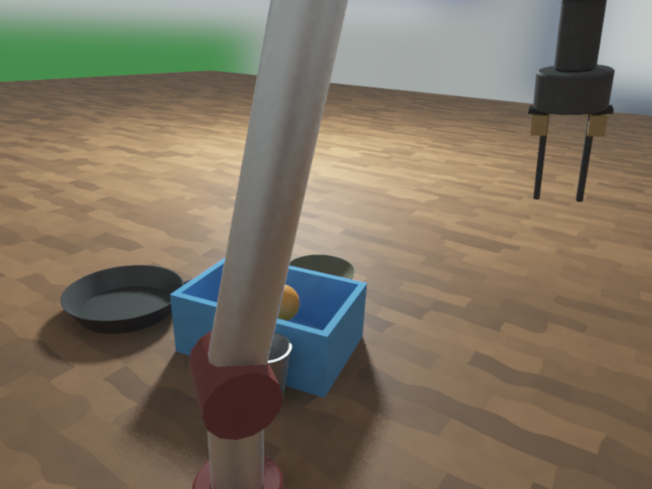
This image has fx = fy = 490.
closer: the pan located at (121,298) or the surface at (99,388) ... The surface at (99,388)
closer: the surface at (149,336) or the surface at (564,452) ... The surface at (564,452)
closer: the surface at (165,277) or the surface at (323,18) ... The surface at (323,18)
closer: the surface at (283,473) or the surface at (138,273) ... The surface at (283,473)
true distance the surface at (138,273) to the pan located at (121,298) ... 7.9 centimetres
